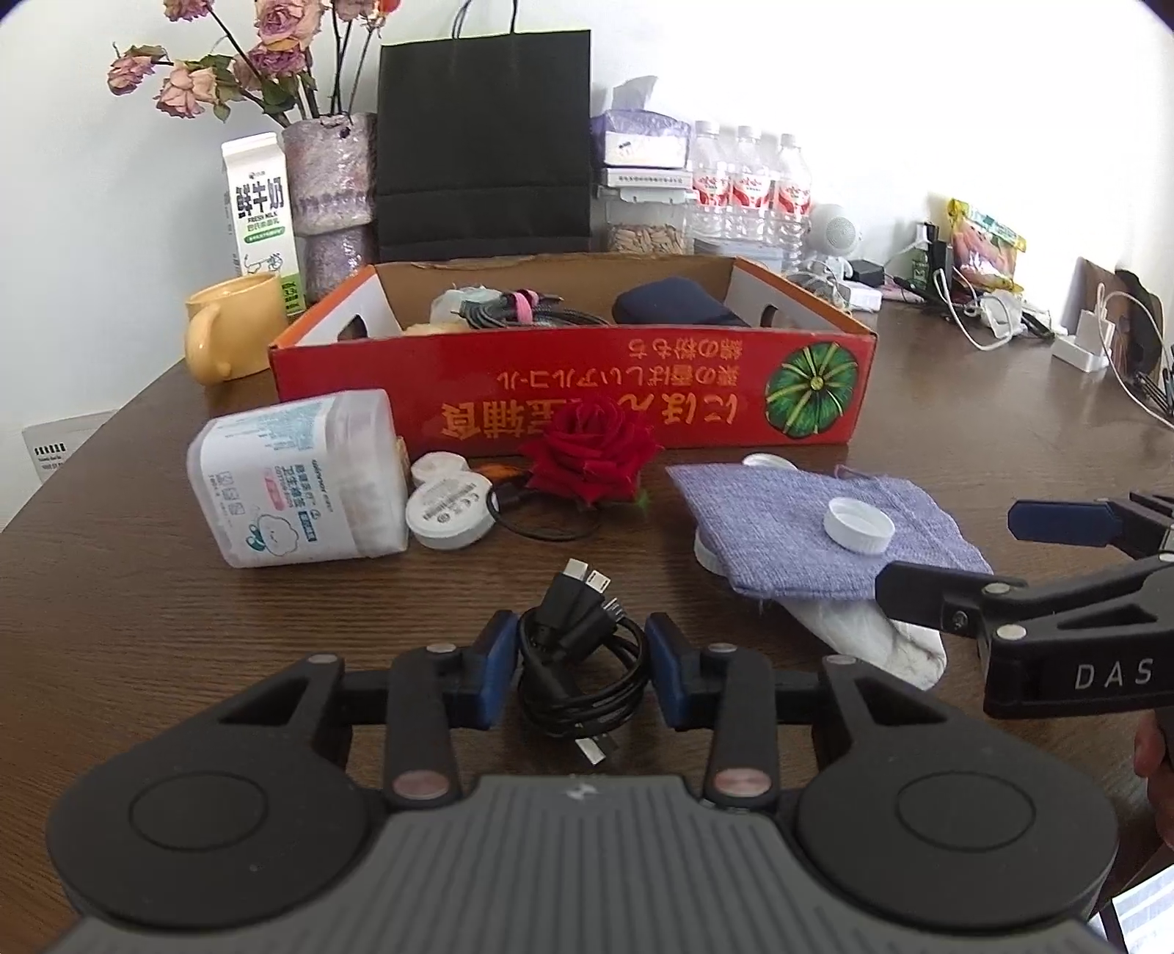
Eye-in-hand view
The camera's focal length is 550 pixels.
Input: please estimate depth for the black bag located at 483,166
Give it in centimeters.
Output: 54.6 centimeters
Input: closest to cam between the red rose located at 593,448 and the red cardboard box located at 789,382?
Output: The red rose
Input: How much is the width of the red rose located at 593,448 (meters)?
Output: 0.046 meters
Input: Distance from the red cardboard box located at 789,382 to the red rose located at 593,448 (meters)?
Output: 0.124 meters
